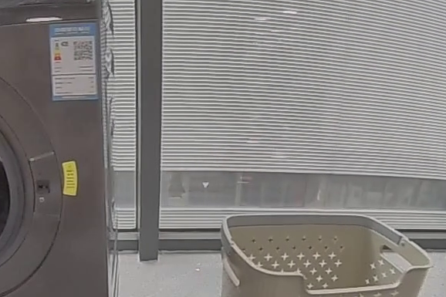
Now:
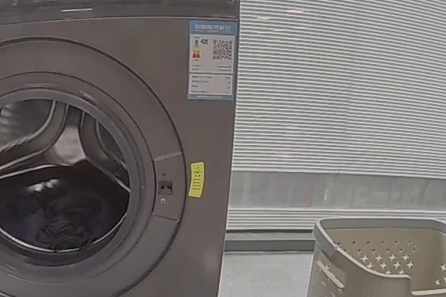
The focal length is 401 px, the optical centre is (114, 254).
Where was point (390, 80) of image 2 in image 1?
[340, 74]
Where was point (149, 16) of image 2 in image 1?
[11, 24]
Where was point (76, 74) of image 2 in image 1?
out of view
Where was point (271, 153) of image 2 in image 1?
[215, 151]
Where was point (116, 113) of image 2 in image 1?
out of view
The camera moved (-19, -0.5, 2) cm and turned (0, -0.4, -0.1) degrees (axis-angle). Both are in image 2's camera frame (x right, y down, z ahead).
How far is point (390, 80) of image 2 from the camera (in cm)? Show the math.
In image 1: (340, 74)
Lens distortion: too large to triangulate
Depth ~ 118.0 cm
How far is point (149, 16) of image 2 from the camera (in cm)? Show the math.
In image 1: (11, 24)
Lens distortion: too large to triangulate
Depth ~ 49.6 cm
